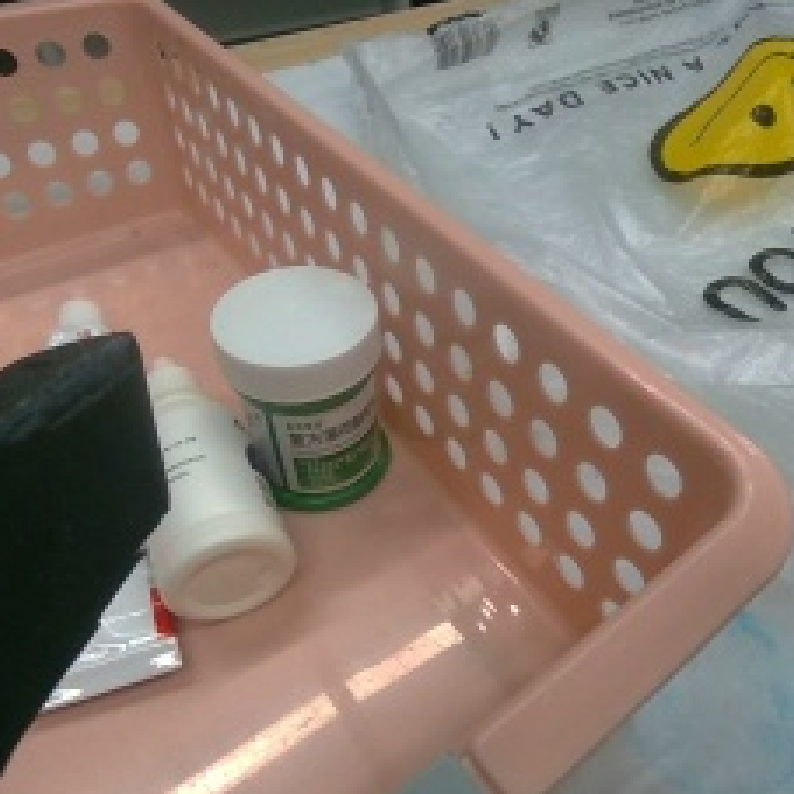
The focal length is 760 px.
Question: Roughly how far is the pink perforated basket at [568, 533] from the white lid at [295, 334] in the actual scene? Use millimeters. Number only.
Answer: 79

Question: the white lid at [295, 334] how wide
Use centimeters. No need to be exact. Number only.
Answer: 4

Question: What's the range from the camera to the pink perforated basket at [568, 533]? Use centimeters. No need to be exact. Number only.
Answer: 17

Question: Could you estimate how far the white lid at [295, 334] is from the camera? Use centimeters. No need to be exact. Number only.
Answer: 18

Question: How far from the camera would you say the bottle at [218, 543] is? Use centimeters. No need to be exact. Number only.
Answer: 17

